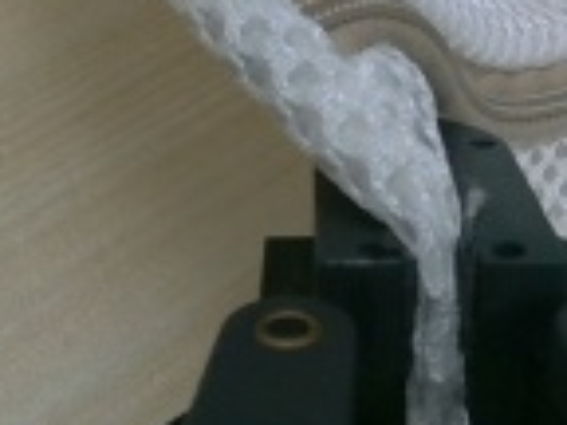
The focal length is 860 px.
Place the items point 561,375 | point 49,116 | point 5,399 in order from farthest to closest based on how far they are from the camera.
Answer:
1. point 49,116
2. point 5,399
3. point 561,375

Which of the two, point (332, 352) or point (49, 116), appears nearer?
point (332, 352)

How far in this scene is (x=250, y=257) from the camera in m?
0.147

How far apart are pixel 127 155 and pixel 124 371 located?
3.9cm

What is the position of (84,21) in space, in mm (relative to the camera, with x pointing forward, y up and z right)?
(165, 37, -38)

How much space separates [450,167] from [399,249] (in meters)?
0.015

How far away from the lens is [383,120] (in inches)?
3.54

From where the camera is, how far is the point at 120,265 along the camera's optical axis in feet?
0.472

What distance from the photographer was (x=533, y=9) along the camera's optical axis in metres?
0.161

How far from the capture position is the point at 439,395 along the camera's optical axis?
88 mm

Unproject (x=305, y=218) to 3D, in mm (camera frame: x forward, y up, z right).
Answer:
(152, -1, 4)

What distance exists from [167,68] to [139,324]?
0.050 metres

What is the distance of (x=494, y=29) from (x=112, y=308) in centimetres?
8.3

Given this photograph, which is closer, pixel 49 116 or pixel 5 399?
pixel 5 399

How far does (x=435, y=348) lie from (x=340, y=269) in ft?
0.047

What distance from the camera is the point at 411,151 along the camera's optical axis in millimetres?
89

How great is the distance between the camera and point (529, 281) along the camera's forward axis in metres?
0.079

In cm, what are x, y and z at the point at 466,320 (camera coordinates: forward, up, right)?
(8.4, -1.0, 1.8)

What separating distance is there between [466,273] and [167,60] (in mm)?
96

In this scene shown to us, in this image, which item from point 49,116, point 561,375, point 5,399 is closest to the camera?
point 561,375

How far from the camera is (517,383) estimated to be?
0.266ft

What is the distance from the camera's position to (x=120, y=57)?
16.2 centimetres
